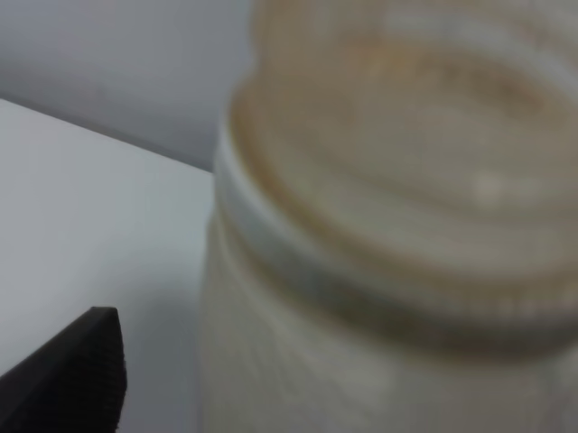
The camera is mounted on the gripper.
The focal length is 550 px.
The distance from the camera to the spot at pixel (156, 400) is 8 inches.
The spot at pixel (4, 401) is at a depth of 3 inches.
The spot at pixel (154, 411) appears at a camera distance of 8 inches.
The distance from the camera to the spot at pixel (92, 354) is 4 inches.
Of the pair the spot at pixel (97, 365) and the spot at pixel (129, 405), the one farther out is the spot at pixel (129, 405).
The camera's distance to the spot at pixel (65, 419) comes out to 4 inches.
